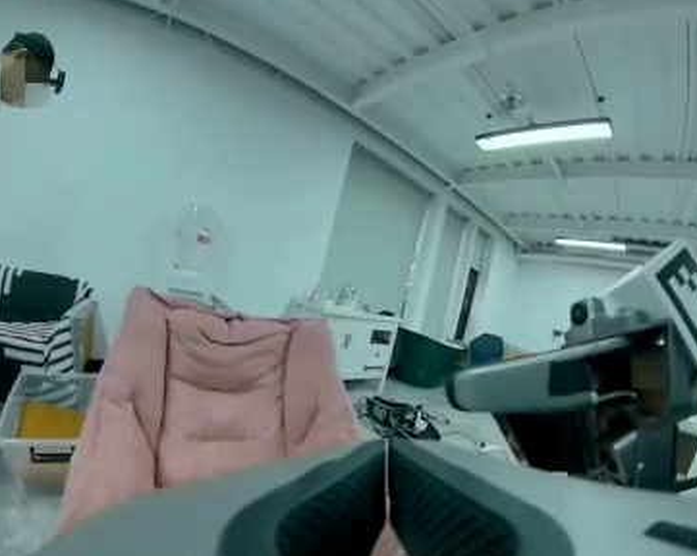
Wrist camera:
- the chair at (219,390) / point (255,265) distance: 1.7 metres
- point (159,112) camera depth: 1.8 metres
